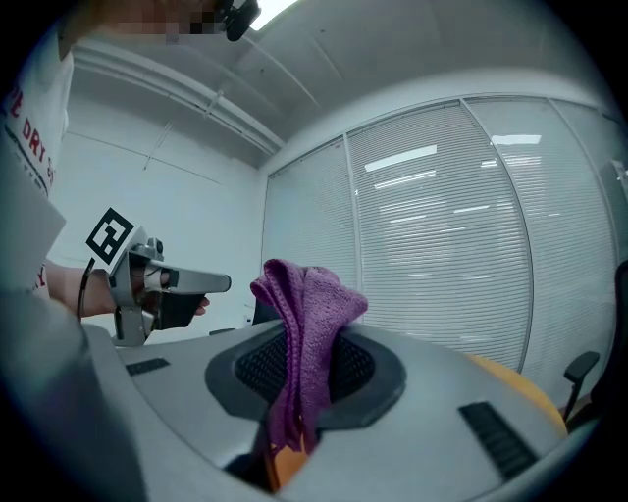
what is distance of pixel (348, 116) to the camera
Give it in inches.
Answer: The camera is 49.0 inches from pixel (348, 116).
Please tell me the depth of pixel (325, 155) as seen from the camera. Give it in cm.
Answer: Looks like 135.8 centimeters.
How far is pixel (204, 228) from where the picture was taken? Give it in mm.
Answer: About 1394 millimeters.
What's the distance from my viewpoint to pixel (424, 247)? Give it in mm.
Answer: Approximately 769 millimeters.
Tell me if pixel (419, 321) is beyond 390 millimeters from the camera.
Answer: yes
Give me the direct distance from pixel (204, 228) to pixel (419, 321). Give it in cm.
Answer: I get 203.2 centimeters.
